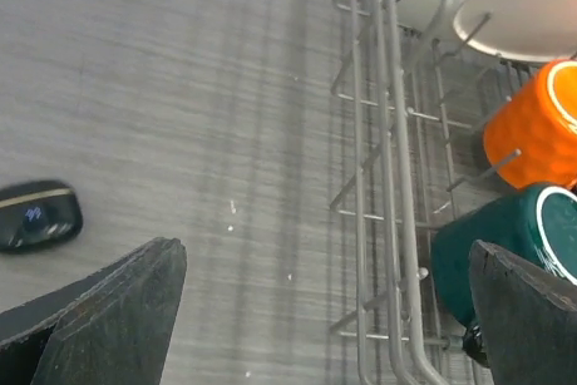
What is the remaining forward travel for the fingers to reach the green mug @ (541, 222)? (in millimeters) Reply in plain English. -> The green mug @ (541, 222) lies ahead of the gripper tips, along the gripper axis, by 87 millimeters.
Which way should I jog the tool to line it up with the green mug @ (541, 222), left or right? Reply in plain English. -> Relative to the end effector, the green mug @ (541, 222) falls on the right.
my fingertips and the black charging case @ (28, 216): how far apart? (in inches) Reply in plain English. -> The black charging case @ (28, 216) is located 9.1 inches from the end effector's fingertips.
